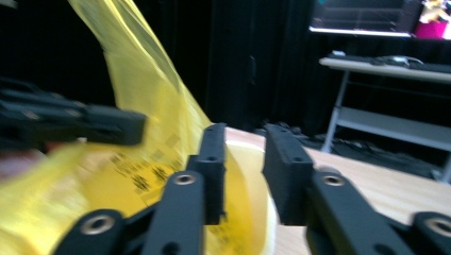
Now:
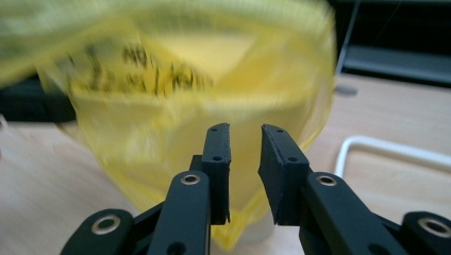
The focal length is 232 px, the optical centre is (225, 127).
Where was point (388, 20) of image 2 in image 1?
[376, 88]
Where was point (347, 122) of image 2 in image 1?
hidden
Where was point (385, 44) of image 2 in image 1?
[374, 108]
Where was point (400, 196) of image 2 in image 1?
out of view
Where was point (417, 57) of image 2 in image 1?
[405, 124]
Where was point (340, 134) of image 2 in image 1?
hidden
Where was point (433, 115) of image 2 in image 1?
[414, 210]
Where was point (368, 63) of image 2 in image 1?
[359, 125]
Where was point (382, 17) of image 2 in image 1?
[370, 84]
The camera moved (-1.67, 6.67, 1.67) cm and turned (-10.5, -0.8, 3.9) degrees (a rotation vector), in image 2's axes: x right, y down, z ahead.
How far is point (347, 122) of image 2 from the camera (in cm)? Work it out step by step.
Same point in image 1: hidden, so can't triangulate
Depth ~ 36.6 cm
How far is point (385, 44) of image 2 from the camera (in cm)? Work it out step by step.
Same point in image 1: (374, 108)
Lens distortion: small
Corrected for the turn = (374, 108) rotated by (10.5, 0.8, -3.9) degrees = (381, 53)
Parallax in y = 53 - 44 = 9 px, too small to triangulate
Depth ~ 167.4 cm
